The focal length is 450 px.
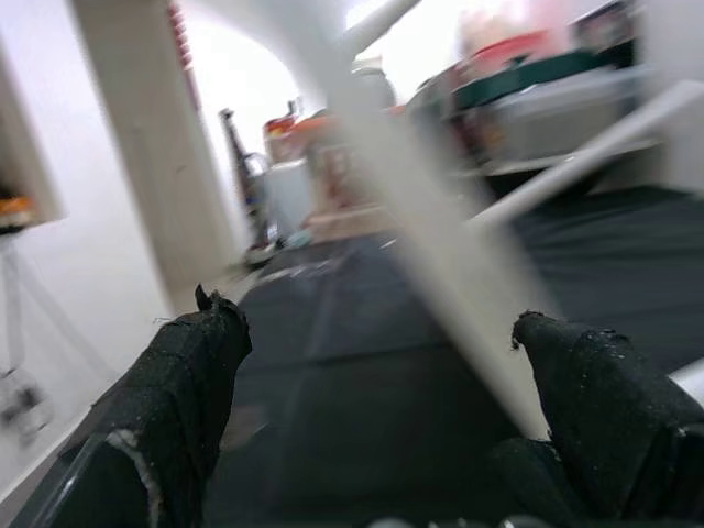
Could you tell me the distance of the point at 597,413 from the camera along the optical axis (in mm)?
74

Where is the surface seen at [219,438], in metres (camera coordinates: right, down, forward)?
(-0.026, 0.032, 0.084)

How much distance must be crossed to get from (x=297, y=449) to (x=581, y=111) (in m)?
0.84

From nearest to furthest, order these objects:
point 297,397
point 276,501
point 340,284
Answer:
point 276,501 < point 297,397 < point 340,284

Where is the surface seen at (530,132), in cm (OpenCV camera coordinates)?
(34.5, -26.6, 88.7)

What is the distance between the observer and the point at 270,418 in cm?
39.8

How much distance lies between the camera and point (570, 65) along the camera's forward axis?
2.956 ft

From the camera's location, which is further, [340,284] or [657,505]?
[340,284]

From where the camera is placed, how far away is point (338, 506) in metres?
0.29

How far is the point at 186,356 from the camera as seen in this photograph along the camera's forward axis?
0.240 feet

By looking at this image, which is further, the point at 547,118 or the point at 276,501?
the point at 547,118

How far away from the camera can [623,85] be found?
86.0 cm

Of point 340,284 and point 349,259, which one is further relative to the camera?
point 349,259

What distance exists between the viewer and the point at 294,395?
0.43 meters

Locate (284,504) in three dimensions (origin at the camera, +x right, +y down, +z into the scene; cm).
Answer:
(-4.9, 15.9, 29.8)

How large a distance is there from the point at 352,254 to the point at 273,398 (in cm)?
45.6

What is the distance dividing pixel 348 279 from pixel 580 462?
2.145ft

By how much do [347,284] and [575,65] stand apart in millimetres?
663

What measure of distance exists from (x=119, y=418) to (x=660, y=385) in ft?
0.25

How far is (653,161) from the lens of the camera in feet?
2.89

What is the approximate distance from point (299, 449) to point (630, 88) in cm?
91.3

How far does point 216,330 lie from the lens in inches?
3.36

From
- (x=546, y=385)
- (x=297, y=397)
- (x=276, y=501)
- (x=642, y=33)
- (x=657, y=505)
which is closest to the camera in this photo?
(x=657, y=505)
